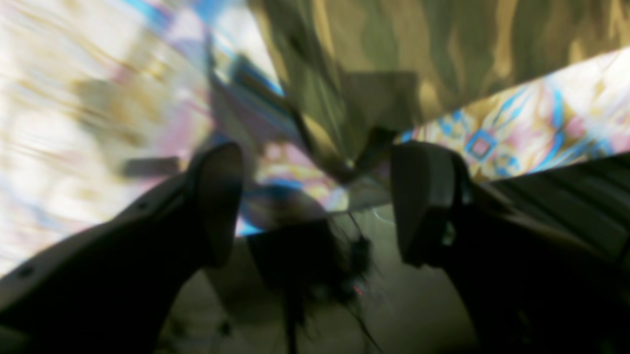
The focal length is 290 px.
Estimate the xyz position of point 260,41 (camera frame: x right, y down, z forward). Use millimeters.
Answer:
(-20, -51, 112)

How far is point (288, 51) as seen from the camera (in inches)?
4.52

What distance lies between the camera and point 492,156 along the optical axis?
5.88 inches

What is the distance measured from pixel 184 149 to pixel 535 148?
17.5cm

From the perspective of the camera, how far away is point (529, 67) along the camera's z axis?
130 millimetres

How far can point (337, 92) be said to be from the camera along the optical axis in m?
0.124

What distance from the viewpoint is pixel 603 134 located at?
0.497 ft

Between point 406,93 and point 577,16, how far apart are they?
8.0cm

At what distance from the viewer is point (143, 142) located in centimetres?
12.7

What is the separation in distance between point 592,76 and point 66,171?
0.247 metres

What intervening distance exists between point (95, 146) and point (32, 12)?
50 millimetres

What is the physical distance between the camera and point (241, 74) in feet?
0.385

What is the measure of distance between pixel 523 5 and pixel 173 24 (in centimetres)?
13.8

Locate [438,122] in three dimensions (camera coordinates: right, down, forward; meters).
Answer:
(0.059, -0.026, 0.138)

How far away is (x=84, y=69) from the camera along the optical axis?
113 mm

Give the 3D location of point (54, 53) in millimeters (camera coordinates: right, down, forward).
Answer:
(-94, -45, 109)

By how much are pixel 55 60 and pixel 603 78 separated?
0.238 meters

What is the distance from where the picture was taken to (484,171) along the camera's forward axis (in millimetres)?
153

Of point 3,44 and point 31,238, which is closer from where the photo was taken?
point 3,44
